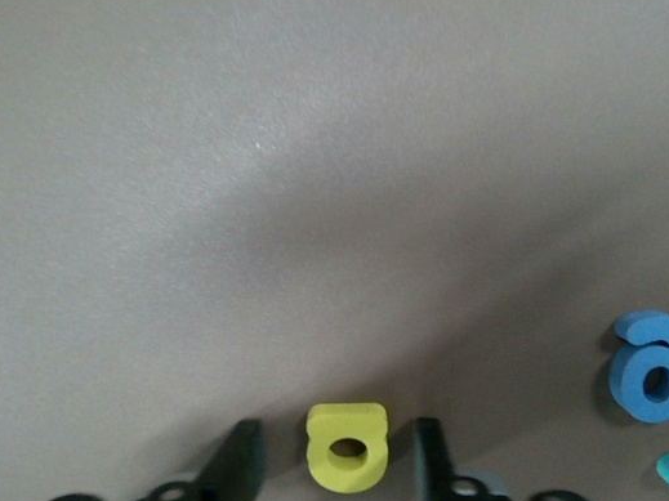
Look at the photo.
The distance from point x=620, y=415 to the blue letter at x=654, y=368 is 18 mm.
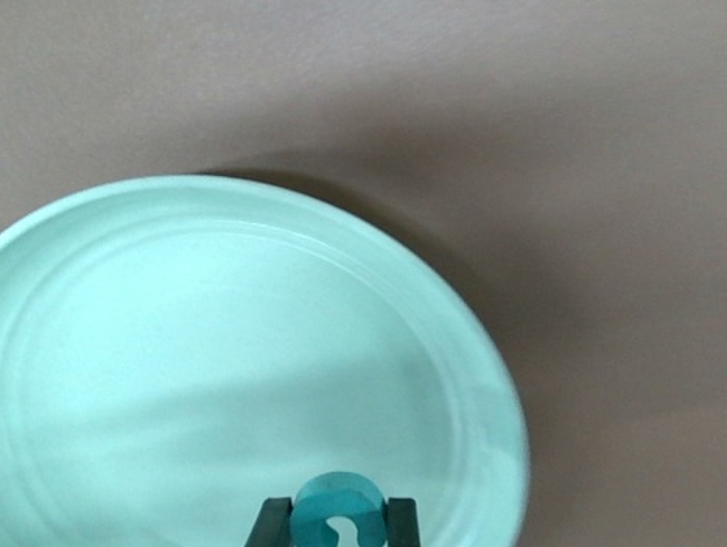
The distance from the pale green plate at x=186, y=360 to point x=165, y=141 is 71 mm.
